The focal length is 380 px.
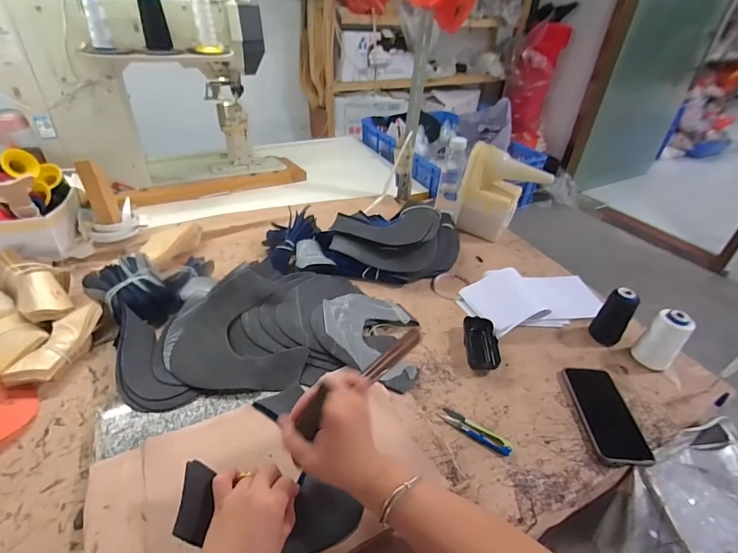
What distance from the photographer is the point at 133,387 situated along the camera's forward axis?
52.5 centimetres

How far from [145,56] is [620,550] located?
1258mm

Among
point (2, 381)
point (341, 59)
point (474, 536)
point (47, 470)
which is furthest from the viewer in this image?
point (341, 59)

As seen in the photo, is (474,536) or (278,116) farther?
(278,116)

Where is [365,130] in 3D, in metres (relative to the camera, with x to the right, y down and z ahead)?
(-0.014, -0.553, 1.446)

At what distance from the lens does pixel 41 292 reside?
61.2 cm

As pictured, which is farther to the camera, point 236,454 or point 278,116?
point 278,116

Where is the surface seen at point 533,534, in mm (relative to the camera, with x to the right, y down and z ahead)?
(190, 298, 441)

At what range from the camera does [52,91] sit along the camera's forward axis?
0.813 m

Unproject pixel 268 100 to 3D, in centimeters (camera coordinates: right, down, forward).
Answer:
(-58.9, -103.0, 223.7)

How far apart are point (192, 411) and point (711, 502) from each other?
699 mm

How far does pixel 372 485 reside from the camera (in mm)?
369

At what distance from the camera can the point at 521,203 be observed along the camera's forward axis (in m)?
1.272

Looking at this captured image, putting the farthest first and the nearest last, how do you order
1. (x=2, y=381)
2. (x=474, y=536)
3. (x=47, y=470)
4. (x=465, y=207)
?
(x=465, y=207) > (x=2, y=381) > (x=47, y=470) > (x=474, y=536)

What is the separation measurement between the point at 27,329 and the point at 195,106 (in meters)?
1.214

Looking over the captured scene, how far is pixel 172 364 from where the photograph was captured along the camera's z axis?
558 mm

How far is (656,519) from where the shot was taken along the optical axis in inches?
20.42

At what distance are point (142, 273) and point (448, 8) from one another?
786mm

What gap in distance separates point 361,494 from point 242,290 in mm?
382

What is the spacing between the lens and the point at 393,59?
213.2cm

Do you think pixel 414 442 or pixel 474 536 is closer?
pixel 474 536

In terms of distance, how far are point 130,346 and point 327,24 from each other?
1888 mm

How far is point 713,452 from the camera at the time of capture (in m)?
0.577
